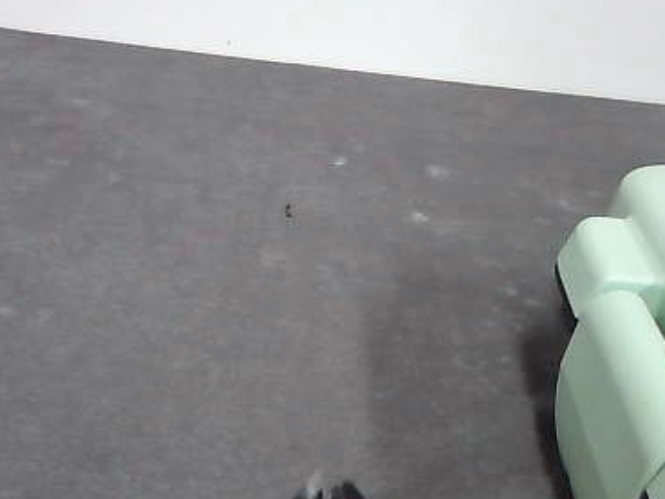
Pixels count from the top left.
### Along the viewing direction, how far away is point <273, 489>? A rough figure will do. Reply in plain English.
The distance between the lens and point <273, 489> is 28 centimeters.

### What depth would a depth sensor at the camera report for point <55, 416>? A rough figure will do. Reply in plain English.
Point <55, 416> has a depth from the camera of 29 centimeters.

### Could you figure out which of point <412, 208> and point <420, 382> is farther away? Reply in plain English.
Given point <412, 208> and point <420, 382>, the farther one from the lens is point <412, 208>.

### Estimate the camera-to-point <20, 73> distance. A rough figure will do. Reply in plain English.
Point <20, 73> is at a depth of 60 centimeters.

